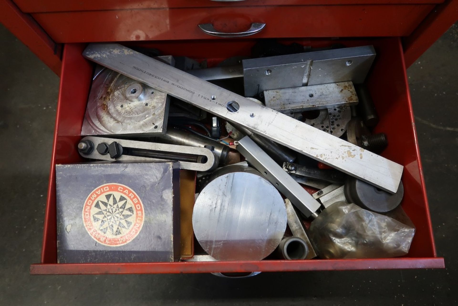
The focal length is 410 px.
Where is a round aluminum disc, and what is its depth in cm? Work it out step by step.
Position in the image: (239, 217)
Endpoints: (192, 221), (286, 213)
Apparent span = sqrt((286 - 192)^2 + (221 - 213)^2) = 94 px
True span ≈ 13.9 cm
Distance from the camera = focal length * true span / apparent span = 410 * 13.9 / 94 = 60.6 cm
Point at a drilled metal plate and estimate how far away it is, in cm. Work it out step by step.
Position in the image: (330, 120)
Endpoints: (294, 117), (351, 119)
Apparent span = sqrt((351 - 294)^2 + (119 - 117)^2) = 57 px
True span ≈ 9.7 cm
Distance from the camera = focal length * true span / apparent span = 410 * 9.7 / 57 = 69.8 cm
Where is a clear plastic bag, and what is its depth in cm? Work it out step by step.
Position in the image: (358, 234)
Endpoints: (309, 229), (412, 239)
Apparent span = sqrt((412 - 309)^2 + (239 - 229)^2) = 103 px
True span ≈ 15.6 cm
Distance from the camera = focal length * true span / apparent span = 410 * 15.6 / 103 = 62.1 cm
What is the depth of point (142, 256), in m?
0.571
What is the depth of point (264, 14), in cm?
57.0
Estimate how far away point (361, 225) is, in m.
0.614
